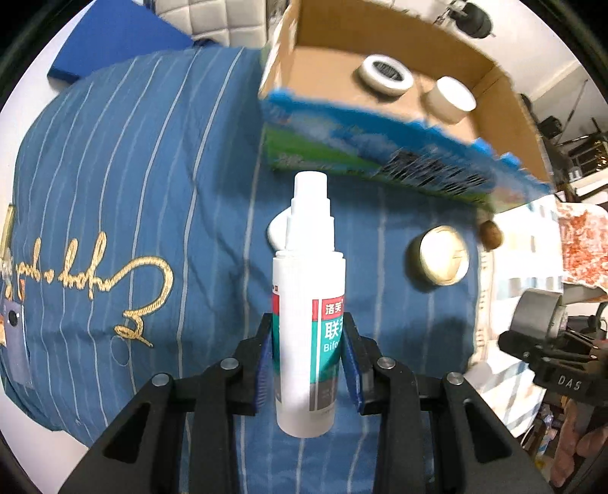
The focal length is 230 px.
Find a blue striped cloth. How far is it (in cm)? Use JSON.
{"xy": [133, 190], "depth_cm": 21.7}
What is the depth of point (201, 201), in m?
0.227
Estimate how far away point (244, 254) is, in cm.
22.8
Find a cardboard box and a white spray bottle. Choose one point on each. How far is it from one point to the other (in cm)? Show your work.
Cardboard box: at (437, 159), depth ~ 19.1 cm
White spray bottle: at (308, 334), depth ~ 9.3 cm
Offset in the image plane ~ 18.3 cm
Depth offset = 19.1 - 9.3 = 9.8 cm
Total distance = sqrt(offset in the image plane**2 + depth offset**2) = sqrt(18.3**2 + 9.8**2) = 20.8 cm
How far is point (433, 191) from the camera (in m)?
0.254
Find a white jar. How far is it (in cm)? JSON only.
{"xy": [450, 98], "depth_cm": 23.5}
